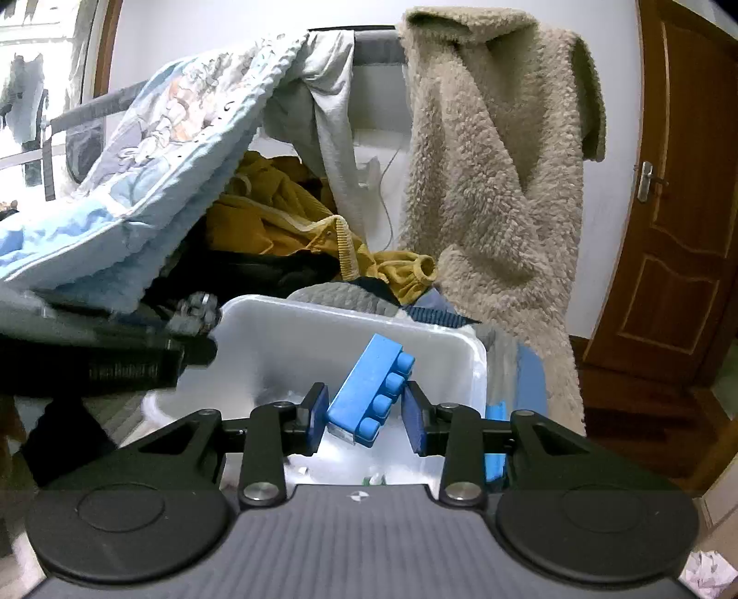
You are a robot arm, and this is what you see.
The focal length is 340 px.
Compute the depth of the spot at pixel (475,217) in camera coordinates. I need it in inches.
17.7 inches
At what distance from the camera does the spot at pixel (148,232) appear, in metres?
0.346 metres
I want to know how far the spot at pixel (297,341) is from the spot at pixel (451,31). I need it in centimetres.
48.4 centimetres
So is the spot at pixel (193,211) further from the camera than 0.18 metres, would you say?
yes
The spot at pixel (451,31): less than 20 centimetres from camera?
no
